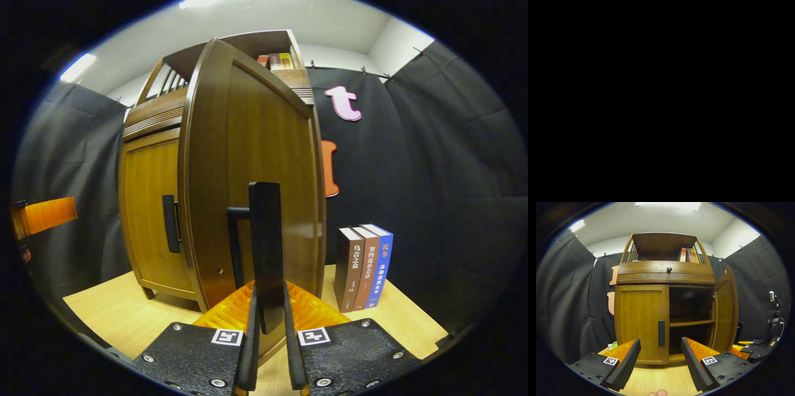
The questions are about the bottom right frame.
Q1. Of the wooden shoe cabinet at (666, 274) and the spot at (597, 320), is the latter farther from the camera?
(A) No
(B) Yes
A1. B

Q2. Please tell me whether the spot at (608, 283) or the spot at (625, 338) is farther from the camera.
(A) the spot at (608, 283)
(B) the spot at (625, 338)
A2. A

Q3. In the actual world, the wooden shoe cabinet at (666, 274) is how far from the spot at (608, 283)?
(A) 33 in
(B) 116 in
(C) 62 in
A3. A

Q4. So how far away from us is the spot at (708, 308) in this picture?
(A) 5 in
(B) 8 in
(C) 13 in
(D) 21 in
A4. D

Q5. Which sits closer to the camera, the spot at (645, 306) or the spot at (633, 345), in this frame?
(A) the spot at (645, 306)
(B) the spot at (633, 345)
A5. B

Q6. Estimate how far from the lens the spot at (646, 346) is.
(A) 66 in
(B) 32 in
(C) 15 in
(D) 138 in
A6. C

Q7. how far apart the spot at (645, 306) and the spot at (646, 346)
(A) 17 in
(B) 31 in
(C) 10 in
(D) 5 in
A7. C

